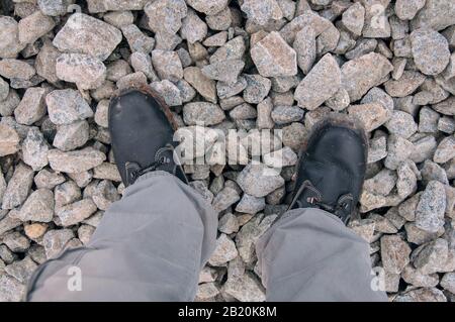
What would the gray rock at (87, 36) measure tip to tip? Use millimeters. No need to be exact. Answer: 99 mm
What gripper opening do I need for the black leather boot at (332, 168)? Use millimeters. No need to be exact. Answer: 105 mm
